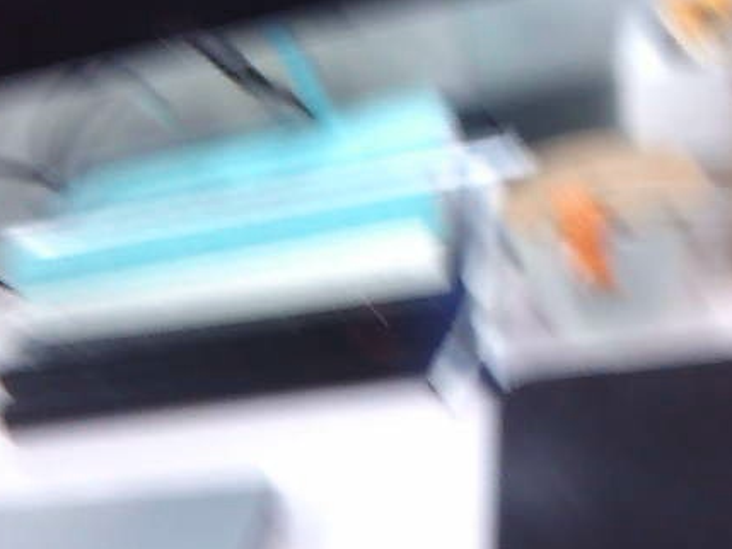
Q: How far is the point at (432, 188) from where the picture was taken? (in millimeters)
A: 419 millimeters.
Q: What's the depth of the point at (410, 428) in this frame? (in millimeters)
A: Its depth is about 386 millimeters.
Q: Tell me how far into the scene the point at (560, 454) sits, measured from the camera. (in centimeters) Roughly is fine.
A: About 34 centimeters from the camera.
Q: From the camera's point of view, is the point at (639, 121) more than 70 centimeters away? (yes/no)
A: No
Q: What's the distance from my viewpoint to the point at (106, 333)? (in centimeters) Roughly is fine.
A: Somewhere near 46 centimeters.
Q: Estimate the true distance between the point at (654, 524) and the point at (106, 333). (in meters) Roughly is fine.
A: The distance is about 0.32 meters.
